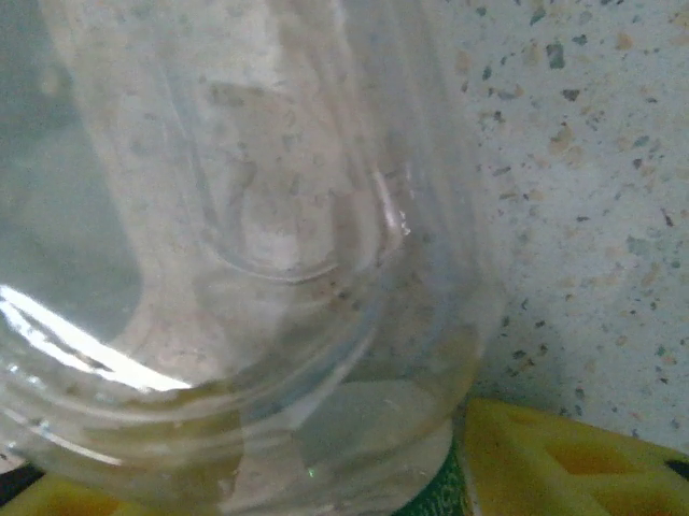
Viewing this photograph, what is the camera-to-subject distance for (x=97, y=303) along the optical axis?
97 millimetres

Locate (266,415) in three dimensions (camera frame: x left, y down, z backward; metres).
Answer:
(0.017, 0.033, -0.090)

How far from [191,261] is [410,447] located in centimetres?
6.2

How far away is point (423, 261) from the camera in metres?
0.088

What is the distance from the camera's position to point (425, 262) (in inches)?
3.46

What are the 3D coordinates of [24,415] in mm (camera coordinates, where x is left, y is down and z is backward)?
(74, 35, -96)

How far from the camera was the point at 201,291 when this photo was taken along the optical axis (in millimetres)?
95

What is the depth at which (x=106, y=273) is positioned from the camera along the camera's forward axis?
0.097 m

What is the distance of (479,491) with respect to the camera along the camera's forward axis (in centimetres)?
8.2

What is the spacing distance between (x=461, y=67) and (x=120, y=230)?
0.081 metres

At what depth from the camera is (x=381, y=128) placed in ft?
0.277

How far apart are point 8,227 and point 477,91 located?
109 mm

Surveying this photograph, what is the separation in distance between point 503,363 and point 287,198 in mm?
58

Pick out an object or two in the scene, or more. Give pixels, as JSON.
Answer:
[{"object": "clear bottle", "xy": [269, 215]}]

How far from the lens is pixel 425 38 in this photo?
0.080 meters
